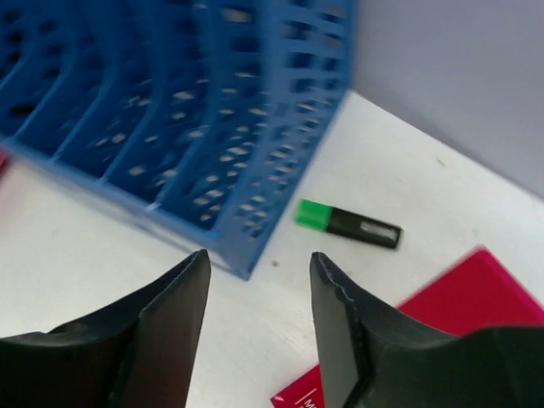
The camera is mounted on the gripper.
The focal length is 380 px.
(1) Camera distance of the spot at [32, 101], in m?
Solution: The spot at [32, 101] is at a depth of 0.379m.
(2) Please compute the straight-line distance between the rack seen at [179, 108] and the spot at [30, 89]. I need it in m.
Solution: The rack seen at [179, 108] and the spot at [30, 89] are 0.155m apart.
(3) So which is further, the spot at [529, 365] or the rack seen at [179, 108]?
Solution: Of the spot at [529, 365] and the rack seen at [179, 108], the camera is farther from the rack seen at [179, 108].
(4) From the camera, how far is the spot at [30, 89], in m?
Solution: The range from the camera to the spot at [30, 89] is 0.374m.
(5) Distance of the spot at [188, 131] from camera < 0.22m?
Solution: No
(6) What's the z-distance of the spot at [316, 379] from the camera, in m?
Solution: The distance between the lens and the spot at [316, 379] is 0.322m.
(7) What's the depth to the spot at [142, 110], in m?
Solution: The distance between the lens and the spot at [142, 110] is 0.378m.
(8) Checking: how far is the spot at [454, 309] from my camera right now, in m?
Solution: Judging by eye, the spot at [454, 309] is 0.337m from the camera.
